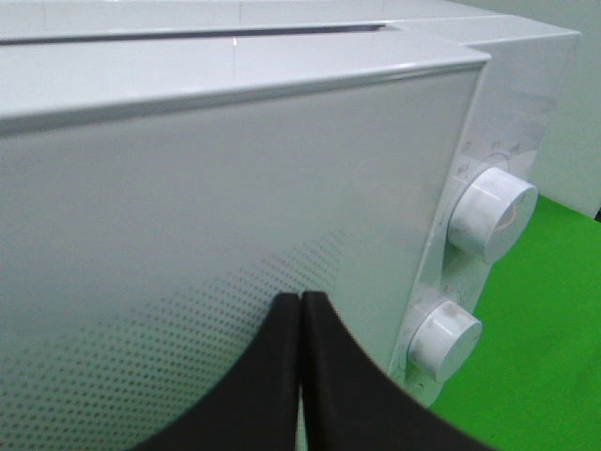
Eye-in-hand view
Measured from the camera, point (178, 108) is 0.078 metres away.
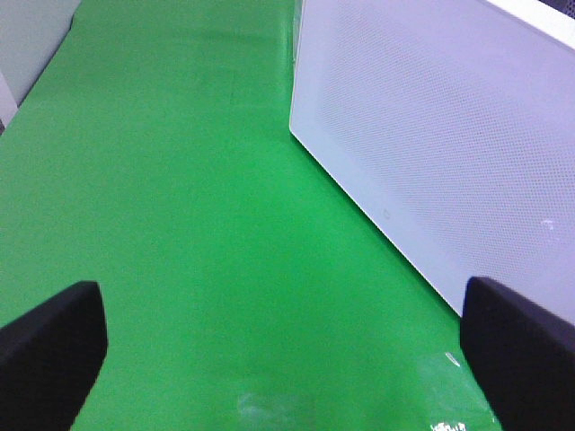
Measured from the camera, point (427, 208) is 0.378 metres away.
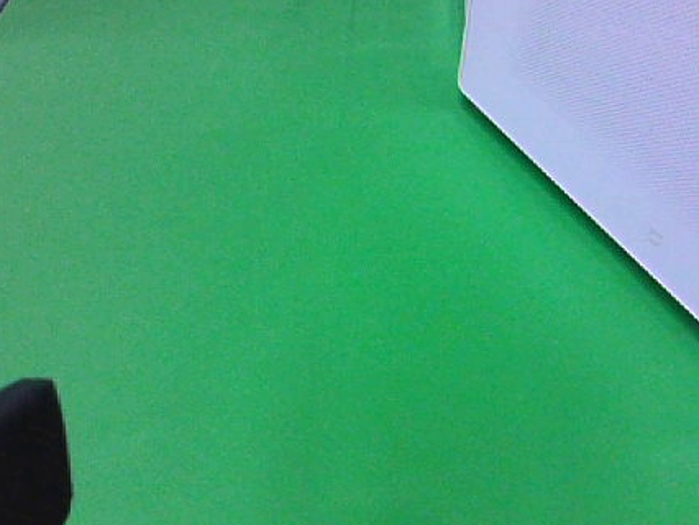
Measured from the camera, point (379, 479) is 0.383 metres away.
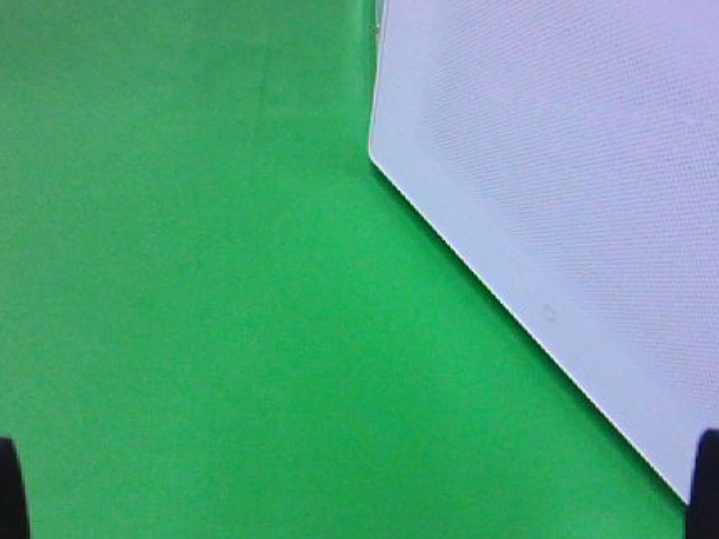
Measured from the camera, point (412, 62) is 0.463 metres away.
